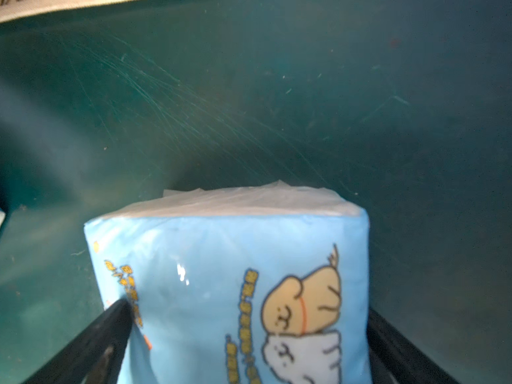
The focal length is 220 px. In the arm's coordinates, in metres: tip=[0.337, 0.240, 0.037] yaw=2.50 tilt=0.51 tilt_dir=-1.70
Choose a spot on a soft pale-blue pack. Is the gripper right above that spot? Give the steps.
Soft pale-blue pack: at (239, 269)
Going straight down, the gripper lands at: (232, 317)
Offset right in the image ~ 0.010 m
Offset up in the image ~ 0.030 m
Image right, in the arm's axes = (cos(yaw), sin(yaw)) = (cos(2.50), sin(2.50)) = (-0.801, 0.598)
Image up, in the arm's axes = (-sin(yaw), cos(yaw)) = (-0.598, -0.801)
Move = offset right * image right + offset up * image up = 0.010 * (-0.801, 0.598) + 0.030 * (-0.598, -0.801) = (-0.026, -0.018) m
New position = tip + move = (0.337, 0.240) + (-0.026, -0.018) = (0.311, 0.222) m
Distance to move = sqrt((-0.026)**2 + (-0.018)**2) = 0.032 m
Lined up (within 0.02 m)? 0.032 >= 0.02, so no
